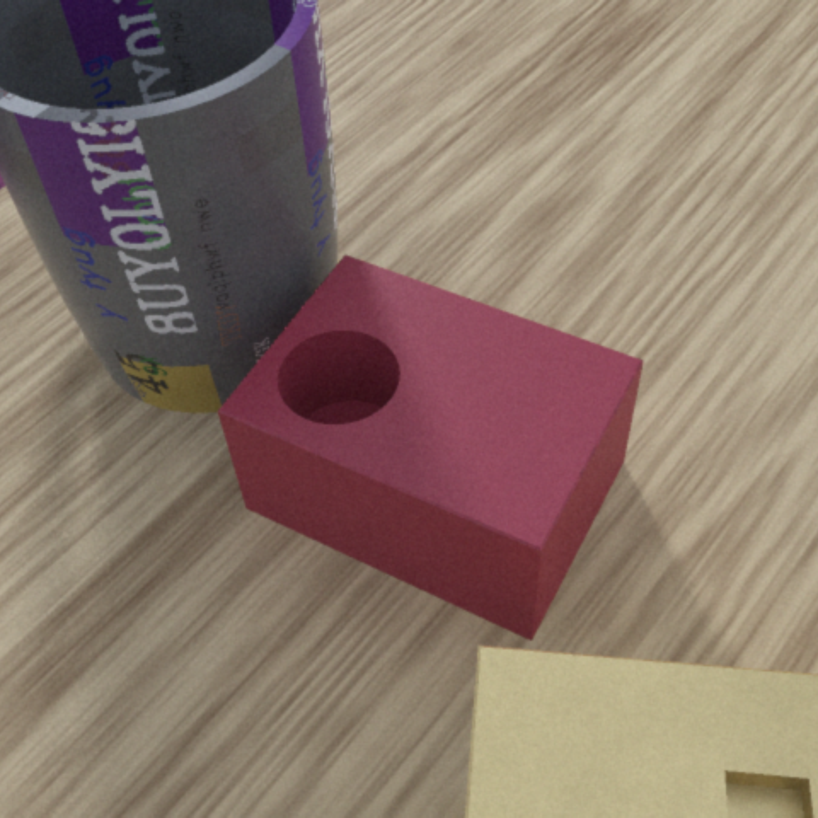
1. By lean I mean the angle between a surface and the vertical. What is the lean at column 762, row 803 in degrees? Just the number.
90
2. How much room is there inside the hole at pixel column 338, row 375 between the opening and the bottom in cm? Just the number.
2.6
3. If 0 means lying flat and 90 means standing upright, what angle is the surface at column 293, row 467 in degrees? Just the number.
90
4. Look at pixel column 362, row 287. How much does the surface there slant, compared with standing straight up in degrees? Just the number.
90
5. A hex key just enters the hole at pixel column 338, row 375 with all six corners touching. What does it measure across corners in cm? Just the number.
2.7
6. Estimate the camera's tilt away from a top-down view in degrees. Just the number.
38
